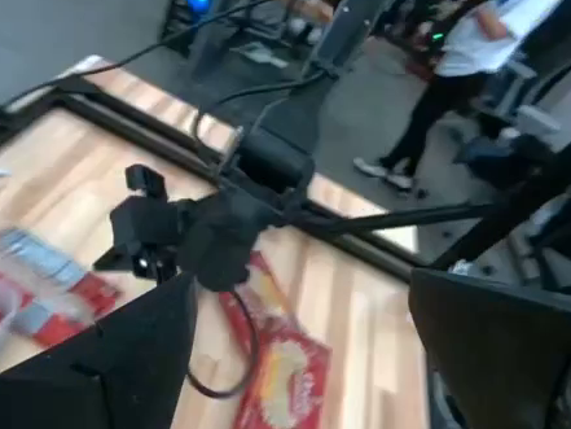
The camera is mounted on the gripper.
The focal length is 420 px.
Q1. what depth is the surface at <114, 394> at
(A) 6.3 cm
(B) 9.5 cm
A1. A

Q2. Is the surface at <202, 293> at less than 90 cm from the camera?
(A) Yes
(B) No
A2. A

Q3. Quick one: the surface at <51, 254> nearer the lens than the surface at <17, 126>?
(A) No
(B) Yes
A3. B

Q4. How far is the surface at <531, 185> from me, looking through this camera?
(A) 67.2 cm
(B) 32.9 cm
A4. A

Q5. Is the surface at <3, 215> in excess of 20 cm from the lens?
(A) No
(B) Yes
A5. B

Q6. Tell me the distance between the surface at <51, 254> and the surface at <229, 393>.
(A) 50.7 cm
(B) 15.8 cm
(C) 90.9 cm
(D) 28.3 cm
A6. D

